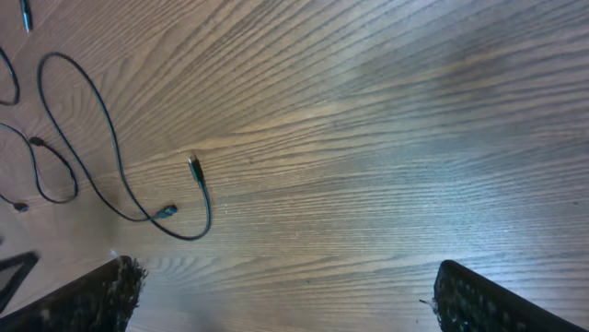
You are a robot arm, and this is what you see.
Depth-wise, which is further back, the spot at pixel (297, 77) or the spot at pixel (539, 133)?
spot at pixel (297, 77)

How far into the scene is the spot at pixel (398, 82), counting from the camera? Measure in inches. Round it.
9

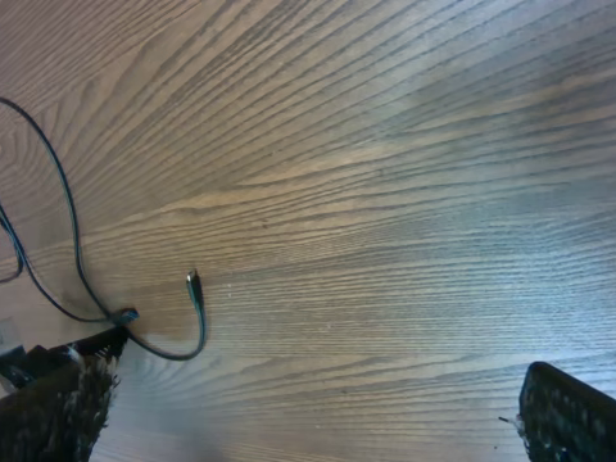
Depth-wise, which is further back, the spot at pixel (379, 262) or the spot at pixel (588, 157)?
spot at pixel (379, 262)

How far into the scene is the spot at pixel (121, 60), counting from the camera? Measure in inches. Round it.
13

